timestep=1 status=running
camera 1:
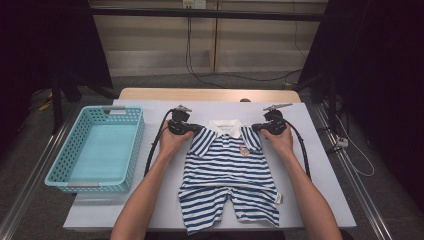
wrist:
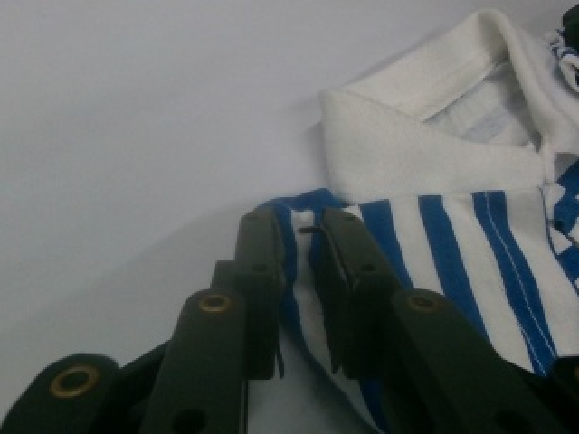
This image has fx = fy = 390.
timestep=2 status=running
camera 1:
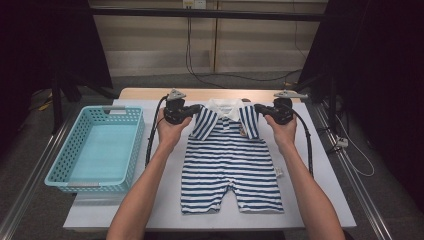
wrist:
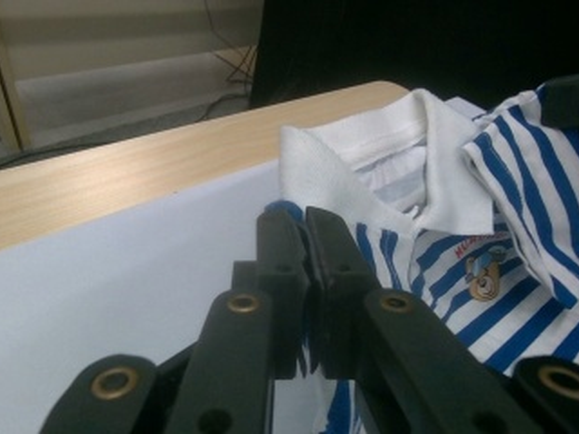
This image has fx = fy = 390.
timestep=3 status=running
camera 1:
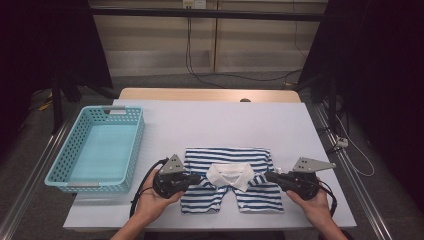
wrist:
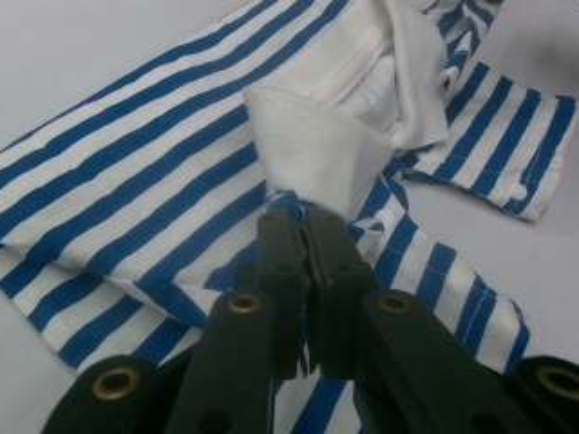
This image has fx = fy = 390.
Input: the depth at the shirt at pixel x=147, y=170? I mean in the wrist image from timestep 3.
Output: 17.0cm
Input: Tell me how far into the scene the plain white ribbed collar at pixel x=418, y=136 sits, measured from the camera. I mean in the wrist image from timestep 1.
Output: 11.7cm
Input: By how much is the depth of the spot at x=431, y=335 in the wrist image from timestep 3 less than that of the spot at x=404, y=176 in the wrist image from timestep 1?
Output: 4.7cm
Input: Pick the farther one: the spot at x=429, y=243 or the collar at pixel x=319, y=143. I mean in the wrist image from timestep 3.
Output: the spot at x=429, y=243
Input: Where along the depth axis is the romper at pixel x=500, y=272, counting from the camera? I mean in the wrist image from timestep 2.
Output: 25.4cm
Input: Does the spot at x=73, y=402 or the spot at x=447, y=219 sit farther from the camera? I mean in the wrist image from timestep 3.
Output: the spot at x=447, y=219
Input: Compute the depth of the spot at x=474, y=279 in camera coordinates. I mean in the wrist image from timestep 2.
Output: 24.9cm
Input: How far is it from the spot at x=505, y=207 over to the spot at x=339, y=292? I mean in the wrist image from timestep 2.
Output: 15.4cm
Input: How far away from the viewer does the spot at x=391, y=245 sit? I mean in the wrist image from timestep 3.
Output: 17.2cm
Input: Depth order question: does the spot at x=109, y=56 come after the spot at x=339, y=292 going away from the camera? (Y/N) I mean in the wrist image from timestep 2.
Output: Y
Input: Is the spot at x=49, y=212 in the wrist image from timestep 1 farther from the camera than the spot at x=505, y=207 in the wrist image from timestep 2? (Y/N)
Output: N
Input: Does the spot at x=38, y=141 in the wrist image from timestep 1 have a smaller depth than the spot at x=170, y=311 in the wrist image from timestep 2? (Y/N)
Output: Y
